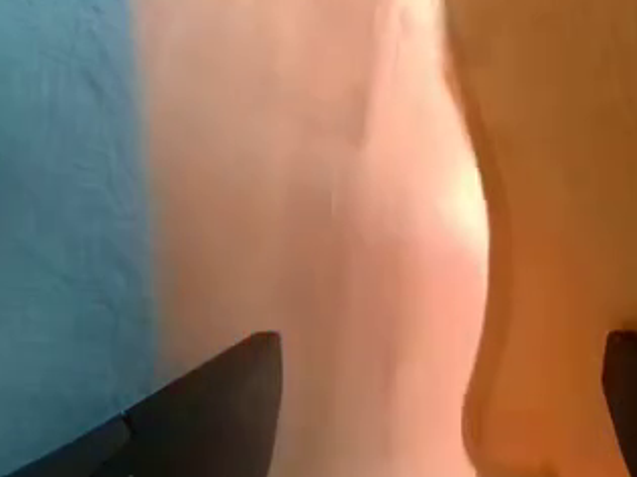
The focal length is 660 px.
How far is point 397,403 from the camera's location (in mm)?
141

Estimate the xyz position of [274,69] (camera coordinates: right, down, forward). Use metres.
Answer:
(-0.009, -0.037, 0.147)

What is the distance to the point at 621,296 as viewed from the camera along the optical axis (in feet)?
0.320

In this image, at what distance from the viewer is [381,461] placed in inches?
5.27

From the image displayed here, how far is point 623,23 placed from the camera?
0.079 m

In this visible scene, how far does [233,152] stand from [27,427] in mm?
62

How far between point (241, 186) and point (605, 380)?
77 millimetres

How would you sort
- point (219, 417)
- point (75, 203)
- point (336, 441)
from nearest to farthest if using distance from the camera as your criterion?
1. point (219, 417)
2. point (75, 203)
3. point (336, 441)

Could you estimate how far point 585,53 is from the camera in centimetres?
8.7

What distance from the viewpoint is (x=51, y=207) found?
106 millimetres

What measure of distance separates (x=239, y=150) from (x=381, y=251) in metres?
0.040

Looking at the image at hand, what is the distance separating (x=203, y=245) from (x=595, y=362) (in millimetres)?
73

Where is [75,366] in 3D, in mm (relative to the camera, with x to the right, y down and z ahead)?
(-37, 20, 104)

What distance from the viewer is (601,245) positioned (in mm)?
97

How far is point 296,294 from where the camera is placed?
0.133 meters

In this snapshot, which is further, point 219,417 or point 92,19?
point 92,19

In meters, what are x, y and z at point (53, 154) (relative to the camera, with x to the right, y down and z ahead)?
(-0.041, -0.013, 0.107)

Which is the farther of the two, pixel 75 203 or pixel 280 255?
pixel 280 255

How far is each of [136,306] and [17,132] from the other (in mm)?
32

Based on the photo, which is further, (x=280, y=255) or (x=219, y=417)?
(x=280, y=255)

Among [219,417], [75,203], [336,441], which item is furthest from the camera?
[336,441]

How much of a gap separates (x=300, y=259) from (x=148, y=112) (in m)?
0.040

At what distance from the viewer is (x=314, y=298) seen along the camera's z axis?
0.445ft
